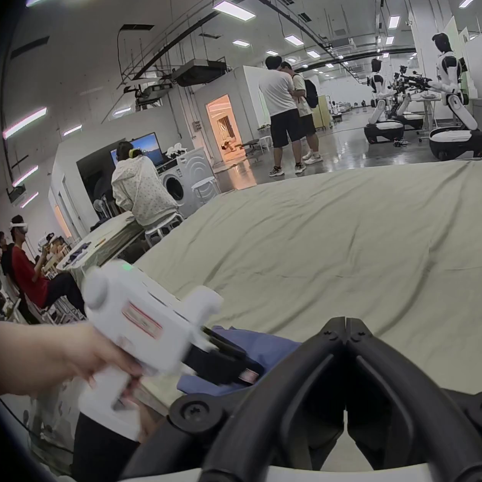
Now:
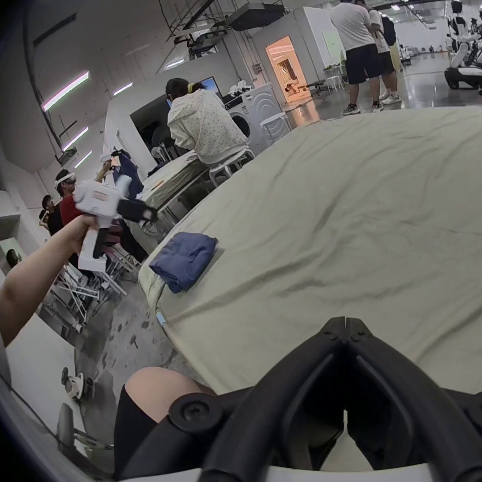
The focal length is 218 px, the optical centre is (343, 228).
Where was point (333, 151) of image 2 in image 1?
[232, 220]
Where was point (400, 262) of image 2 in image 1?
[245, 299]
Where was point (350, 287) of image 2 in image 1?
[214, 315]
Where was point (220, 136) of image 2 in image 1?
[154, 199]
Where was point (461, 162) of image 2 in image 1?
[314, 223]
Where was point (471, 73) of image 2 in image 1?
[388, 127]
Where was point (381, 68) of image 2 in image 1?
[304, 130]
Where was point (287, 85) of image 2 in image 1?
[225, 142]
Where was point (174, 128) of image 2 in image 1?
[116, 187]
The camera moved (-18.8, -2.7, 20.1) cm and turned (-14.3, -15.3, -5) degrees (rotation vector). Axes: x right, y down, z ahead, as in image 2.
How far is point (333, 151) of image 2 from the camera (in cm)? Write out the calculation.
Match in image 1: (232, 220)
Lens distortion: too large to triangulate
Depth by eye ~ 72.3 cm
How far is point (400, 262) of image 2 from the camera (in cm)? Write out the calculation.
Match in image 1: (245, 299)
Lens distortion: too large to triangulate
Depth by eye ~ 31.8 cm
